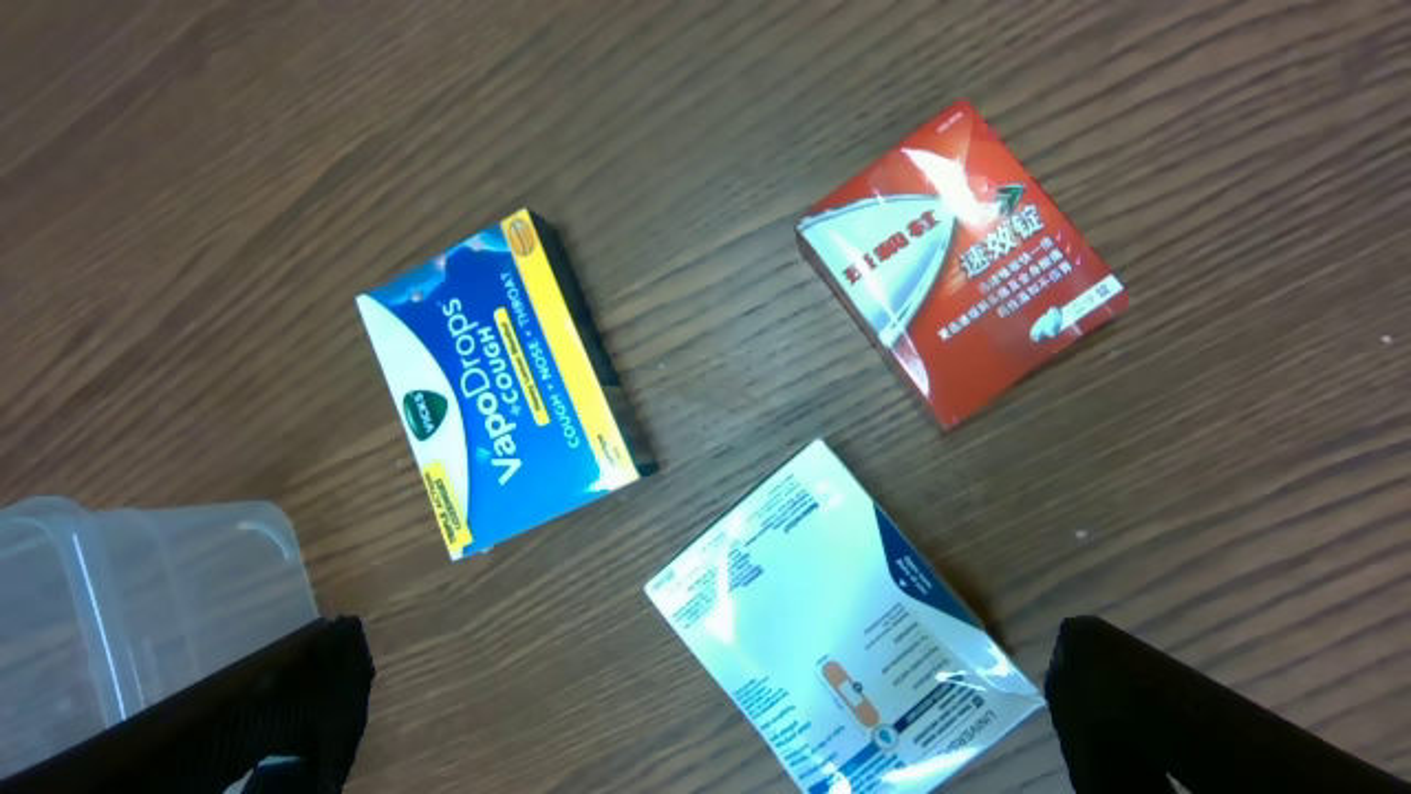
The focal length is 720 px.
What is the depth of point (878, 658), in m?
0.229
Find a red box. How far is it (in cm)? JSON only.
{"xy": [957, 261], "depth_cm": 23.5}
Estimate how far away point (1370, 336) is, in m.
0.234
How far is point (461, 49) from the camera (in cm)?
30.9
